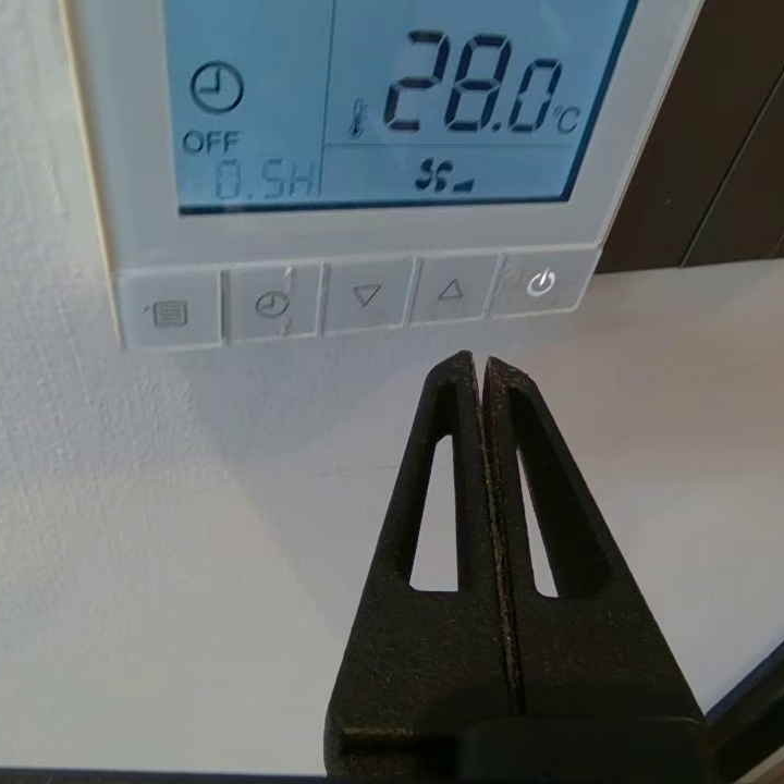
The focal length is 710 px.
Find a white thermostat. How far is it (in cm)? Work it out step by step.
Location: (364, 154)
Edges: (94, 175), (629, 175)
Size in pixels = 629 - 94 = 535 px
Real size ~ 8.5 cm
Depth = focal length * real size / size in pixels = 710 * 8.5 / 535 = 11.3 cm
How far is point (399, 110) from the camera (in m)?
0.102
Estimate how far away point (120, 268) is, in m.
0.103
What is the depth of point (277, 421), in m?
0.161
